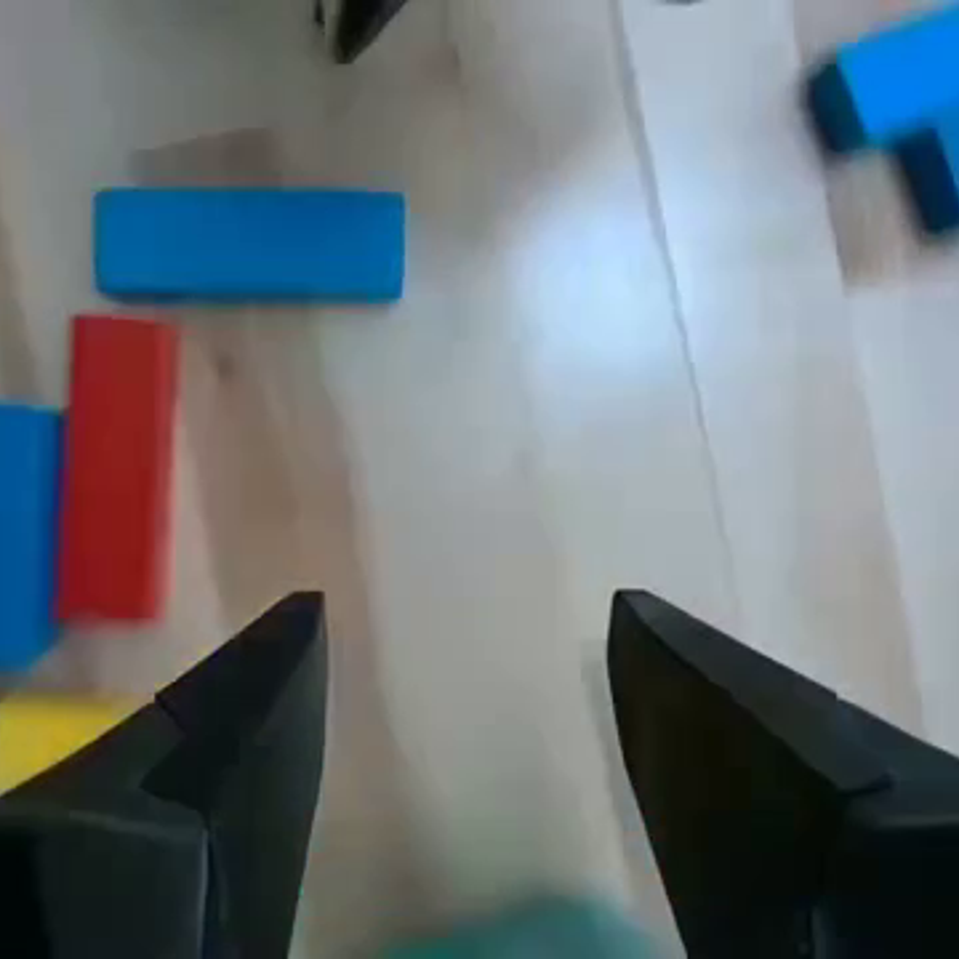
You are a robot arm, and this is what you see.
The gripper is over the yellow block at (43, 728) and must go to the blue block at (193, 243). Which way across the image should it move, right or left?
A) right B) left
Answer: A) right
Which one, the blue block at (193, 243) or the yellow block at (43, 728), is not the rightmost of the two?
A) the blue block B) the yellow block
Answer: B) the yellow block
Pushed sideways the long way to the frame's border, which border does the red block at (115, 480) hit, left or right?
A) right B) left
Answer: A) right
